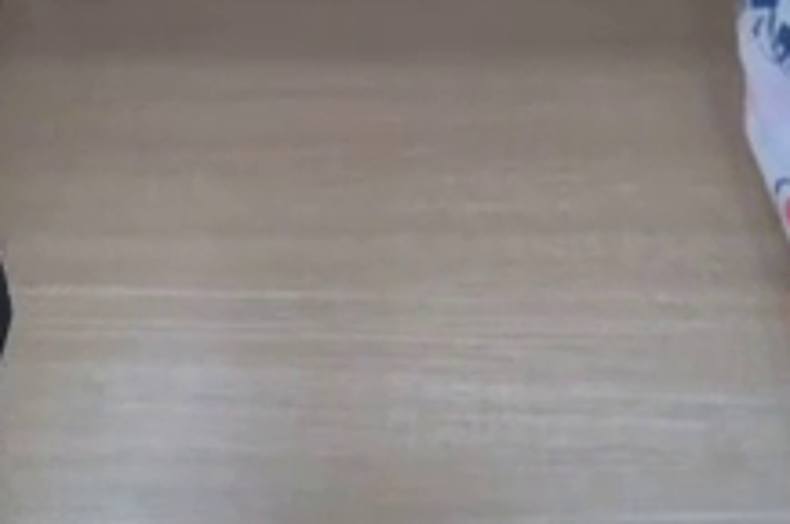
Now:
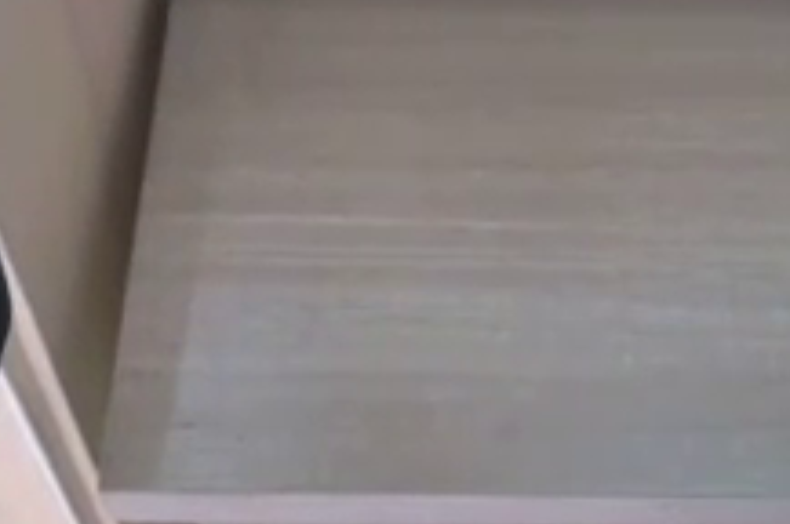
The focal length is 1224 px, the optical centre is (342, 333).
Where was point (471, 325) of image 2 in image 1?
[255, 403]
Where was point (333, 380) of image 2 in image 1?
[106, 463]
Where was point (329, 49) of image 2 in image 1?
[141, 108]
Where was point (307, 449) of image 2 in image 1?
out of view
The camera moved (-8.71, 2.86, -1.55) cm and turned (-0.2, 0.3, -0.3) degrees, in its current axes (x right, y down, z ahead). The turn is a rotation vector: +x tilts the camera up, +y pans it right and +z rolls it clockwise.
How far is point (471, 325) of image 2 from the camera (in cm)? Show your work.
In image 1: (255, 403)
Lens distortion: small
Without the rotation = (255, 403) rotated by (0.2, -0.3, 0.3) degrees = (248, 398)
Shift in x = 248 − 471 = -223 px
Pixels from centre = 248 − 342 = -94 px
Depth = (focal length × move right − pixels from centre × move ahead) / shift = (1224 × (-8.71) − (-94) × (-1.55)) / (-223) = (-10661.04 − 145.7) / (-223) = -10806.74 / (-223) = 48.5 cm
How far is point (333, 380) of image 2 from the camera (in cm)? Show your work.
In image 1: (106, 463)
Lens distortion: small
Without the rotation = (106, 463) rotated by (0.2, -0.3, 0.3) degrees = (99, 458)
Shift in x = 99 − 333 = -234 px
Pixels from centre = 99 − 342 = -243 px
Depth = (focal length × move right − pixels from centre × move ahead) / shift = (1224 × (-8.71) − (-243) × (-1.55)) / (-234) = (-10661.04 − 376.65) / (-234) = -11037.69 / (-234) = 47.2 cm
